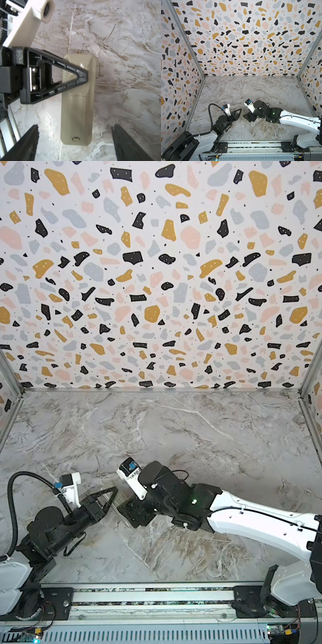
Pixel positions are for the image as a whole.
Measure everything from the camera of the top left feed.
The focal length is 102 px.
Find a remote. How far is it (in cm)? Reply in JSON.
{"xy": [77, 115], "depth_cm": 14.7}
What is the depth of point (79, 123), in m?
0.148
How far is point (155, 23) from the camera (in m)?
0.299
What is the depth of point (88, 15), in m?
0.361
